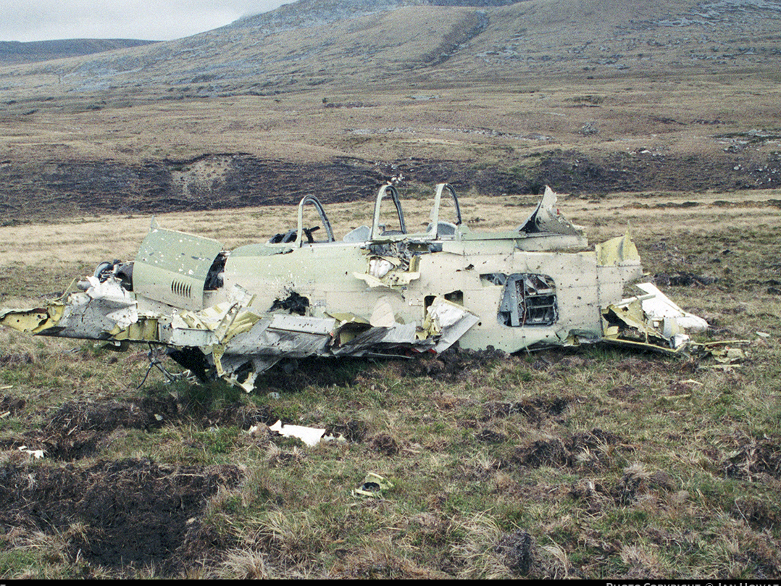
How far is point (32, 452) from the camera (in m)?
5.309
